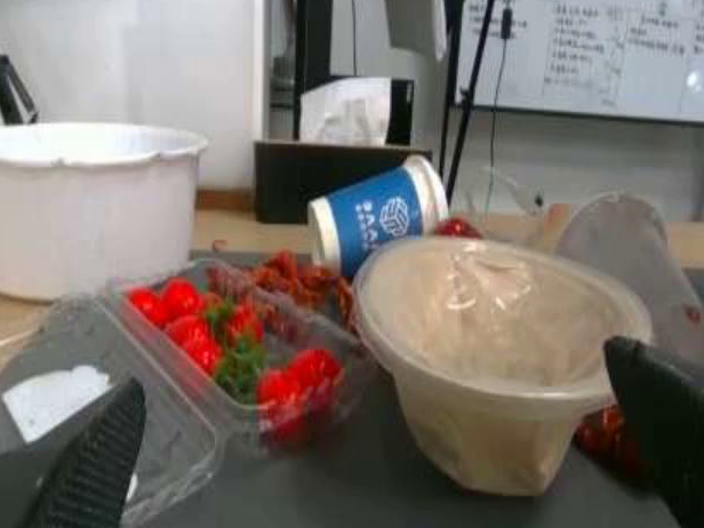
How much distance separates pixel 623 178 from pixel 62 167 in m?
3.179

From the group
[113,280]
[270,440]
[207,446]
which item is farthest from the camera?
[113,280]

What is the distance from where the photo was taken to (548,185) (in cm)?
301.4

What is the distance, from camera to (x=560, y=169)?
10.021 ft

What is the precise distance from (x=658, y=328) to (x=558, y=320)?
67 millimetres

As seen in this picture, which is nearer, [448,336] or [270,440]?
[270,440]

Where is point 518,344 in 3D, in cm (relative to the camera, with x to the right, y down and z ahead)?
(9.7, 3.6, 32.6)

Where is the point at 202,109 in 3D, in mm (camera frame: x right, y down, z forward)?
(-194, -150, 735)

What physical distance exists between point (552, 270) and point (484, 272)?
0.140ft

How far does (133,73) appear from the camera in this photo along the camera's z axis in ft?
2.437

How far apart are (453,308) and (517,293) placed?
4.6 centimetres

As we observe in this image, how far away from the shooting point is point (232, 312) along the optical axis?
351mm

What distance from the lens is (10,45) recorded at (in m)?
0.725

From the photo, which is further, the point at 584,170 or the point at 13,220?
the point at 584,170

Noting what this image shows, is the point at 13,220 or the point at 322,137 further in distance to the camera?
the point at 322,137

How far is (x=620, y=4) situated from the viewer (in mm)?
2623

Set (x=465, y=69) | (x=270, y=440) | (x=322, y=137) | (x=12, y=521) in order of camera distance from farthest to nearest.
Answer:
(x=465, y=69) > (x=322, y=137) > (x=270, y=440) > (x=12, y=521)

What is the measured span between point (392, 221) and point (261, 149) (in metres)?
0.239

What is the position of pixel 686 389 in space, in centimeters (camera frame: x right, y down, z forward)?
(5.7, 1.6, 9.6)

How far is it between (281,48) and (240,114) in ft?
6.472

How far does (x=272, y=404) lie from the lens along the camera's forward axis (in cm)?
26.1

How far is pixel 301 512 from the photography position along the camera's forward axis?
0.246m

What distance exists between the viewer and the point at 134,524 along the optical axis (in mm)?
218
